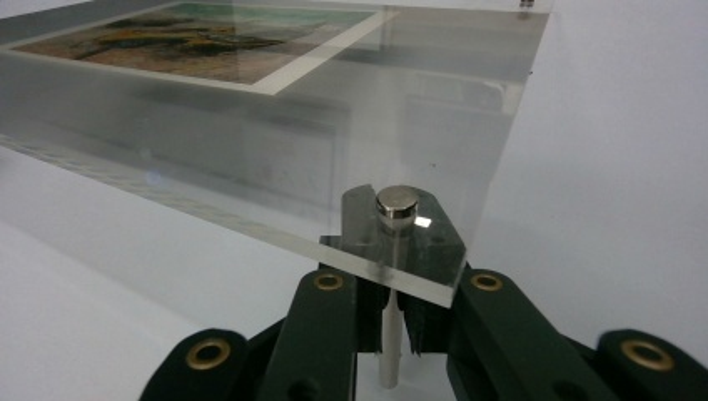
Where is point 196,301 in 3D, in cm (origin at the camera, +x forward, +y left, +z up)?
(14.2, 6.2, -4.0)

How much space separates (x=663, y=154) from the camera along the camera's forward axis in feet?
0.49

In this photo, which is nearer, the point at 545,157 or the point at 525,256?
the point at 525,256

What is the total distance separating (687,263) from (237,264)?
6.38 inches

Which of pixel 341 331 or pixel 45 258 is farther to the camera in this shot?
pixel 45 258

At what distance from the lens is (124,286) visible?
151mm

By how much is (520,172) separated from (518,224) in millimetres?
26

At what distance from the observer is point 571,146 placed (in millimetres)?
158

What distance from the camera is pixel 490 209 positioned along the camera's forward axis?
0.14 m

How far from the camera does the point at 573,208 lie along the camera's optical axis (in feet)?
0.46

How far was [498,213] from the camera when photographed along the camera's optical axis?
0.466ft

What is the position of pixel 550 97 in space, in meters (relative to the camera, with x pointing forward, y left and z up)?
(0.178, -0.097, 0.051)

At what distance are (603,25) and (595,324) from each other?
0.587 ft

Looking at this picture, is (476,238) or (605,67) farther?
(605,67)

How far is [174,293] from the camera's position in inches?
5.72

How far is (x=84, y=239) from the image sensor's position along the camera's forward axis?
0.17 meters

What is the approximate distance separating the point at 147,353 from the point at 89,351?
25mm
